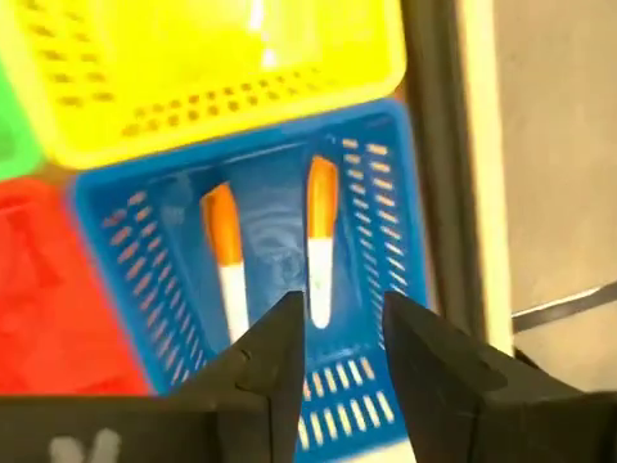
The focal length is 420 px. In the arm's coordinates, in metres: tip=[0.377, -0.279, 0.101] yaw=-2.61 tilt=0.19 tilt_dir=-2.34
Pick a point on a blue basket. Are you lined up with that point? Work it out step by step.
Blue basket: at (138, 197)
Spot straight below the gripper: (289, 211)
Error right in the image: about -0.066 m
Error up in the image: about 0.012 m
Image right, in the arm's axes = (cos(yaw), sin(yaw)) = (cos(-2.61), sin(-2.61)) = (-0.862, -0.507)
Image up, in the arm's axes = (-sin(yaw), cos(yaw)) = (0.507, -0.862)
Move = error right * image right + error up * image up = -0.066 * (-0.862, -0.507) + 0.012 * (0.507, -0.862) = (0.063, 0.023) m
Target = tip + move = (0.377, -0.279) + (0.063, 0.023) = (0.440, -0.256) m
Distance to move = sqrt(0.063^2 + 0.023^2) = 0.067 m
Lined up (within 0.02 m)? 0.067 >= 0.02, so no
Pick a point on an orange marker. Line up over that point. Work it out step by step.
Orange marker: at (323, 178)
Spot straight below the gripper: (289, 211)
Error right in the image: about 0.015 m
Error up in the image: about 0.017 m
Image right, in the arm's axes = (cos(yaw), sin(yaw)) = (cos(-2.61), sin(-2.61)) = (-0.862, -0.507)
Image up, in the arm's axes = (-sin(yaw), cos(yaw)) = (0.507, -0.862)
Move = error right * image right + error up * image up = 0.015 * (-0.862, -0.507) + 0.017 * (0.507, -0.862) = (-0.004, -0.022) m
Target = tip + move = (0.377, -0.279) + (-0.004, -0.022) = (0.373, -0.301) m
Distance to move = sqrt((-0.004)^2 + (-0.022)^2) = 0.022 m
Lined up before the move (within 0.02 m)? 0.022 >= 0.02, so no
